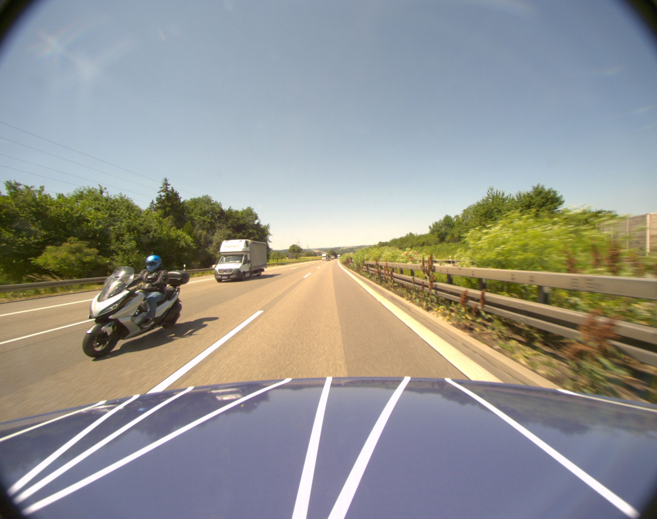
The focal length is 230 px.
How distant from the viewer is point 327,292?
11.0 metres

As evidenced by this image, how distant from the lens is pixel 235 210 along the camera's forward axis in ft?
196

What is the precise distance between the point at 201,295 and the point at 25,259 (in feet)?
56.8

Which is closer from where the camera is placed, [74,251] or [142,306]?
[142,306]

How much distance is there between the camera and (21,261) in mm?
16632

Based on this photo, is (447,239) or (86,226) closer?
(86,226)

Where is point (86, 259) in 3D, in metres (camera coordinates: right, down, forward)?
(-17.63, -0.19, 16.73)

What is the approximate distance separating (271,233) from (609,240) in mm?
70559

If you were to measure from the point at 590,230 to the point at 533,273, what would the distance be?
965 millimetres

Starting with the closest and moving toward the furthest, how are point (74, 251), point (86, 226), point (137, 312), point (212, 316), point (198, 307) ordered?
point (137, 312) < point (212, 316) < point (198, 307) < point (74, 251) < point (86, 226)

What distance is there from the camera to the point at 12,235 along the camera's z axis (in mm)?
15887

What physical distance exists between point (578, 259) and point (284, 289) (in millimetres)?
11124

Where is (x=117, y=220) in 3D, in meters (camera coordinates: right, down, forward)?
(-19.86, -3.85, 21.56)

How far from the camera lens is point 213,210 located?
5408 cm

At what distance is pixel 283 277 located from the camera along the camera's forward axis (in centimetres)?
2097

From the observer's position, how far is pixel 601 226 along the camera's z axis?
3513 mm

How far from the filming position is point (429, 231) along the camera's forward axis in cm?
7830

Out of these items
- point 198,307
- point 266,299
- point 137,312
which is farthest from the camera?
point 266,299

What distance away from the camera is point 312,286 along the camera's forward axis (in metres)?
13.4

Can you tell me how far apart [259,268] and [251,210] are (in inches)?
1822

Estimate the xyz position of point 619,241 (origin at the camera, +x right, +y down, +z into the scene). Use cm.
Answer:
(410, -29, 327)

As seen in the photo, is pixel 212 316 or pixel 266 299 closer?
pixel 212 316

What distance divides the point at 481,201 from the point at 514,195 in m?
5.26
